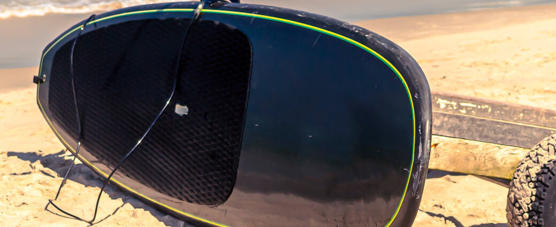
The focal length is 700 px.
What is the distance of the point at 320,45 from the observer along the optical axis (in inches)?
116

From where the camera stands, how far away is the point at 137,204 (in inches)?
153

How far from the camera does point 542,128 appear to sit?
10.7 ft

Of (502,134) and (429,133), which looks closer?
(429,133)

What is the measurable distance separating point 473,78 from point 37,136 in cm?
369

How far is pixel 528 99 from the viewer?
559 cm

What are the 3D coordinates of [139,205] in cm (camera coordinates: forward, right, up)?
(387, -73, -49)

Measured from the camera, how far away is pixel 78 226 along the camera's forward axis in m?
3.69

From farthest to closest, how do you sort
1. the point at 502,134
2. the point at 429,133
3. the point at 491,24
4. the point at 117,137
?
the point at 491,24 → the point at 117,137 → the point at 502,134 → the point at 429,133

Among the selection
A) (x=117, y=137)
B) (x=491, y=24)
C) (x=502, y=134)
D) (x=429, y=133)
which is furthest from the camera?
(x=491, y=24)

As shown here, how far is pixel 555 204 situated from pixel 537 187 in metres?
0.12

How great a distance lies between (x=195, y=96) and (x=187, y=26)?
35cm

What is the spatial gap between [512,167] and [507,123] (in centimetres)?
26

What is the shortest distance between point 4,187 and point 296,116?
208 centimetres

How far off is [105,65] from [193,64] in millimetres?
705

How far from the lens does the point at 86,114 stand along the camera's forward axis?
395 cm

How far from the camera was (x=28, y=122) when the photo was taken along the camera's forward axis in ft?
18.3

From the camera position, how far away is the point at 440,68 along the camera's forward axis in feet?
22.1

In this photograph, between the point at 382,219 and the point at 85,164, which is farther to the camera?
the point at 85,164

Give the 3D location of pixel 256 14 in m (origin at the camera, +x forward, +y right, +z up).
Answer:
(3.21, -0.09, 0.45)

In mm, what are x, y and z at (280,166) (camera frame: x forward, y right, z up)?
(2978, 13, -223)

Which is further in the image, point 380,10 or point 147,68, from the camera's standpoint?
point 380,10

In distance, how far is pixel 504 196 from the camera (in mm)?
3913
